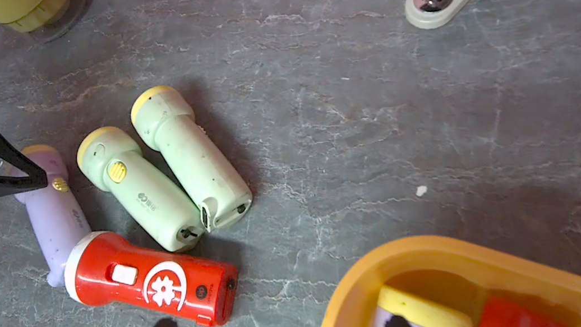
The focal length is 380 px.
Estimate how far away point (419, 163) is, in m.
0.250
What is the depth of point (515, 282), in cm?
16.6
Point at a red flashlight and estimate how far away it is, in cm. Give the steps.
Location: (178, 285)
Endpoints: (66, 263), (235, 293)
Span in the image = √((235 - 66)² + (293 - 263)²) = 172 px
Physical span ≈ 11.9 cm
Distance from the camera = focal length × physical span / span in the image = 380 × 11.9 / 172 = 26.3 cm
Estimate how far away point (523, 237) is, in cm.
21.2
